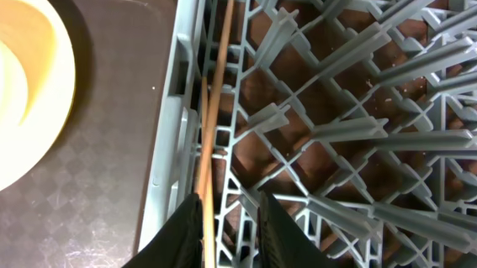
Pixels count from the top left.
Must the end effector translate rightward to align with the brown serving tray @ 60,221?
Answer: Nope.
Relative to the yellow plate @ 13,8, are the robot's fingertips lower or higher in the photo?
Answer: Lower.
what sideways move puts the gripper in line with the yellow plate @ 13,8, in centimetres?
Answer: Left 17.6 centimetres.
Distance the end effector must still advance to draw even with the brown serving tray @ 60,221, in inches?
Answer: About 3.3 inches.
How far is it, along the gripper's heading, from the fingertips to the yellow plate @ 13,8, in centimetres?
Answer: About 16.6 centimetres.
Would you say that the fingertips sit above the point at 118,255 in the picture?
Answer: Yep.
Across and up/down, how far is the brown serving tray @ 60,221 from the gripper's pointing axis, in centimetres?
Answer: Left 12.8 centimetres; down 9.1 centimetres.
